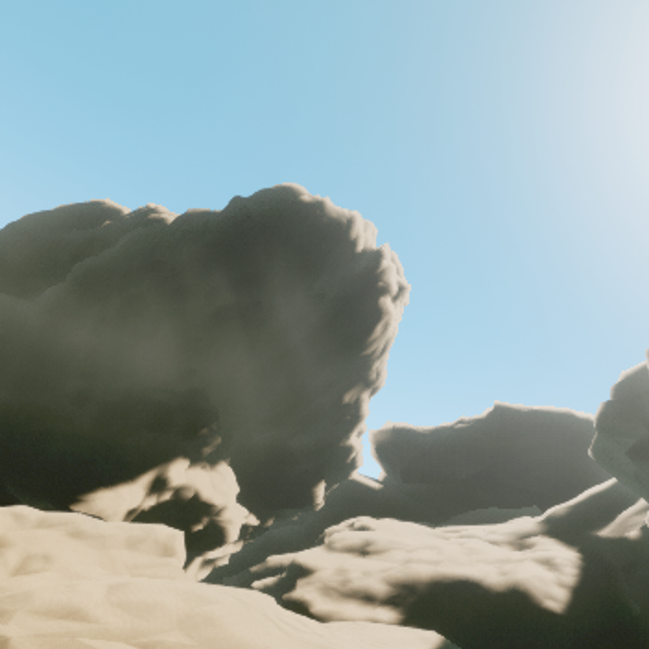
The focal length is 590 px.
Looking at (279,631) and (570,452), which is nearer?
(279,631)

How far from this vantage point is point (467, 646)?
80.7ft

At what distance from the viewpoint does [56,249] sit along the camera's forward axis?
44312mm

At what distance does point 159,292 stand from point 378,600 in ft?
63.9

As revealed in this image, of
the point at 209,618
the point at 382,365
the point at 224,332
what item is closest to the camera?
the point at 209,618

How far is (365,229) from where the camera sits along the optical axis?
41.5 metres

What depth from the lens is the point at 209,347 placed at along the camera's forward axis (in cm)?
3161

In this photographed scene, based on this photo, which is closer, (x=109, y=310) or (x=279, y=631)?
(x=279, y=631)

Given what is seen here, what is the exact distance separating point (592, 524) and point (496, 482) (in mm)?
25354

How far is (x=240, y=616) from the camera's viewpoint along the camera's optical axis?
5785mm

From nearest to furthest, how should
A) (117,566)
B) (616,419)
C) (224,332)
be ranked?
(117,566), (616,419), (224,332)

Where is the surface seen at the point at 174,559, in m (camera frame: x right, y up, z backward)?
(-2.20, -3.44, -8.28)

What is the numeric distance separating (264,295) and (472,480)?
34282 millimetres

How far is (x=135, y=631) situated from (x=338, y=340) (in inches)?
1285

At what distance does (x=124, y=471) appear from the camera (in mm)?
25237

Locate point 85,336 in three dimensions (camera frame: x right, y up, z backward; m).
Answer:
(-13.39, -0.76, -32.18)

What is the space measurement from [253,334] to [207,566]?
13409mm

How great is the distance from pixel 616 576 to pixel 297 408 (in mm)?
20593

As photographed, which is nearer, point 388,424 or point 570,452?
point 570,452

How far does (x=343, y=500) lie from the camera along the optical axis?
53490 millimetres

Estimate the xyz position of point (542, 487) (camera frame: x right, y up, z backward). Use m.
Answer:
(20.69, -15.80, -56.94)

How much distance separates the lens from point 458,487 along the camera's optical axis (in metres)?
57.7

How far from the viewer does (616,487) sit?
116ft
